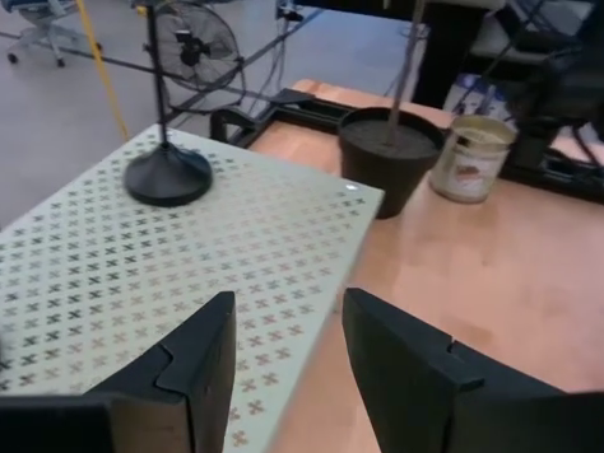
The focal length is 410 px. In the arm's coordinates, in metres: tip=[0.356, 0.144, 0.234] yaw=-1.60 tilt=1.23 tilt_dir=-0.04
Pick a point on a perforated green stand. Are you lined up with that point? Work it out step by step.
Perforated green stand: at (207, 253)
Where the gripper would land if lowered vertically: below the picture
Offset right in the picture ≈ -0.034 m
Offset up in the picture ≈ 0.121 m
Picture right, in the arm's axes = (cos(yaw), sin(yaw)) = (cos(-1.60), sin(-1.60)) = (-0.029, -1.000)
Picture up, in the arm's axes = (-sin(yaw), cos(yaw)) = (1.000, -0.029)
Move = offset right * picture right + offset up * picture up = -0.034 * (-0.029, -1.000) + 0.121 * (1.000, -0.029) = (0.122, 0.030) m
New position = tip + move = (0.356, 0.144) + (0.122, 0.030) = (0.478, 0.174) m
Length of the move = sqrt(0.122^2 + 0.030^2) = 0.126 m
Lined up (within 0.02 m)? 0.126 >= 0.02, so no
